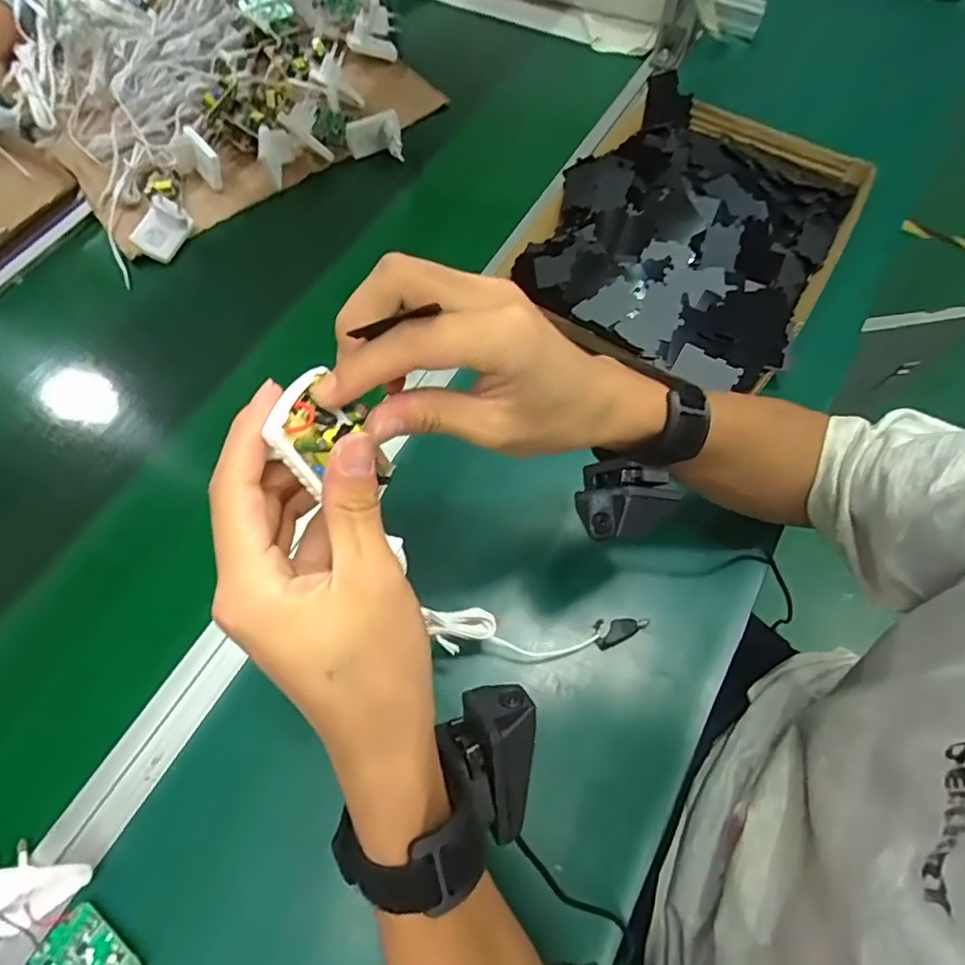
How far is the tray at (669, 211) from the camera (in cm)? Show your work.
Edges: (564, 173), (818, 294)
Physical span ≈ 26.7 cm
Apparent span = √((818 − 564)² + (294 − 173)²) = 281 px
Focal length ≈ 570 px
Distance = focal length × physical span / apparent span = 570 × 26.7 / 281 = 54.2 cm
